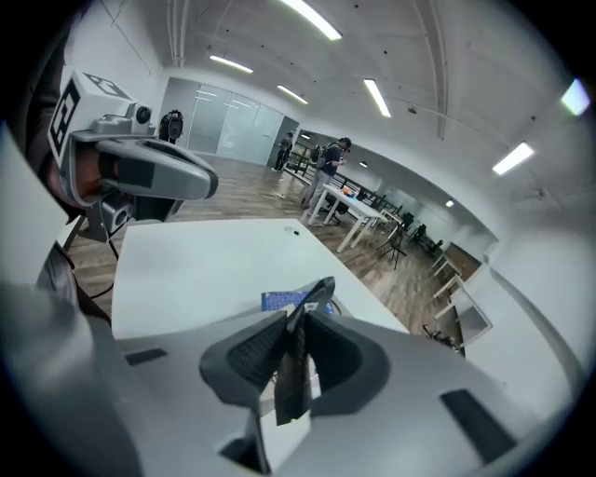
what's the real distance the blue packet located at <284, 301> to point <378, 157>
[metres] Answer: 6.05 metres
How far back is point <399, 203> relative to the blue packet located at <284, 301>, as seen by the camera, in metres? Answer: My estimate is 4.61 metres.
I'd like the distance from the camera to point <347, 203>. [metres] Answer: The depth is 1.87 metres.
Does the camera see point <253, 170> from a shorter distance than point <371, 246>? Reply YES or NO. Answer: NO
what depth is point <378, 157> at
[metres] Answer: Close to 4.39 metres.
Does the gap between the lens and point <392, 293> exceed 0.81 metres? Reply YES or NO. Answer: YES
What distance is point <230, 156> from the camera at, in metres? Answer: Looks like 4.17 metres.
